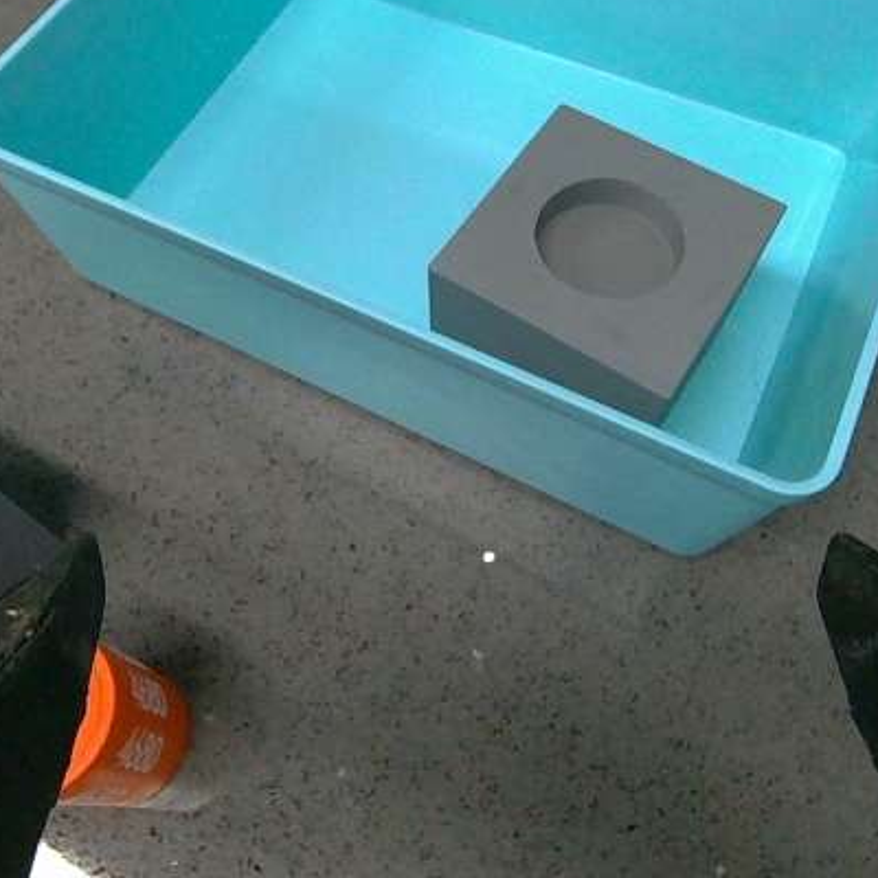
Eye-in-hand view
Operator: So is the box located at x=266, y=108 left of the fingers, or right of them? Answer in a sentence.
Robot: Horizontally, the box located at x=266, y=108 is offset from the gripper to the left.
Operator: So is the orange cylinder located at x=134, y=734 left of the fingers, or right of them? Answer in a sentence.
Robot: Horizontally, the orange cylinder located at x=134, y=734 is offset from the gripper to the left.
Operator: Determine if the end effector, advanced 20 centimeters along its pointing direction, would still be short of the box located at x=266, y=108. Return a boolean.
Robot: True
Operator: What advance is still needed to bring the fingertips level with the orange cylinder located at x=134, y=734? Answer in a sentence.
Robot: Moving straight along its axis, the tool tip reaches the level of the orange cylinder located at x=134, y=734 after 8.8 centimeters.
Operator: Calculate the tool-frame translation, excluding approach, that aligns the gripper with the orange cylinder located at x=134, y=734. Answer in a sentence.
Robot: The gripper should go 7.7 centimeters to the left and 15.0 centimeters down.
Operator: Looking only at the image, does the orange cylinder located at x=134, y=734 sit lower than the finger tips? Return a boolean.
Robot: True.
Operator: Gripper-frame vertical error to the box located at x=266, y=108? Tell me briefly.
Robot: Go 4.1 centimeters down.
